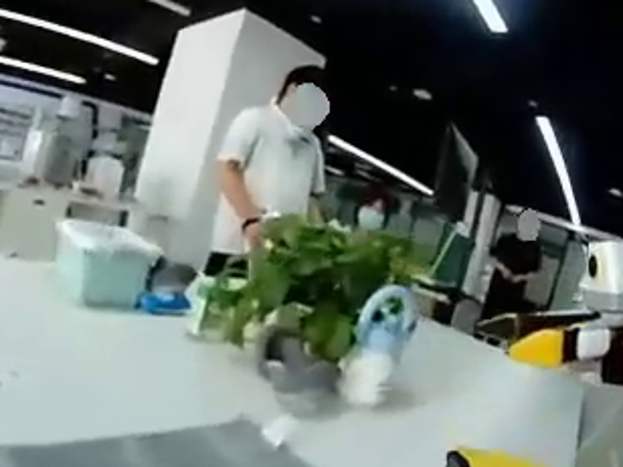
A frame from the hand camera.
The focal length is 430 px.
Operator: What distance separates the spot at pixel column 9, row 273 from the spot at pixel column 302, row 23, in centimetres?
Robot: I'd say 335.2 centimetres.
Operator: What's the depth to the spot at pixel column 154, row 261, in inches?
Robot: Approximately 33.5 inches.
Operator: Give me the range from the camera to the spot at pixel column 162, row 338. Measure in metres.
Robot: 0.722 metres or so.
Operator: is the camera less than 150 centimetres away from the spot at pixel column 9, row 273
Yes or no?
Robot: Yes.
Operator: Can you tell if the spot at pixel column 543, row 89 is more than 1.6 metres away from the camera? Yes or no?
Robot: Yes.
